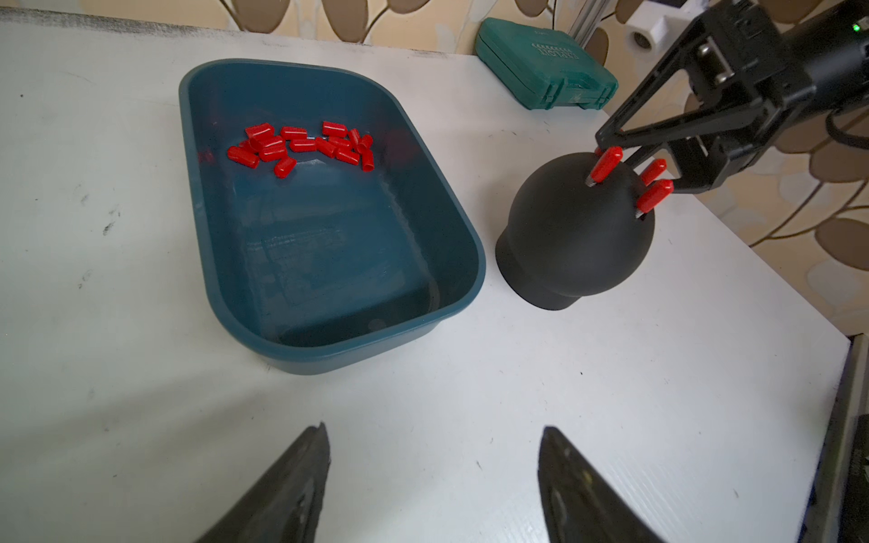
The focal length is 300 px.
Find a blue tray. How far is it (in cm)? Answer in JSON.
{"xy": [342, 255], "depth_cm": 25.3}
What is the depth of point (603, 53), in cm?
68.5
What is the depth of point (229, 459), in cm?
16.5
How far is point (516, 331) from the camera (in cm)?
27.0
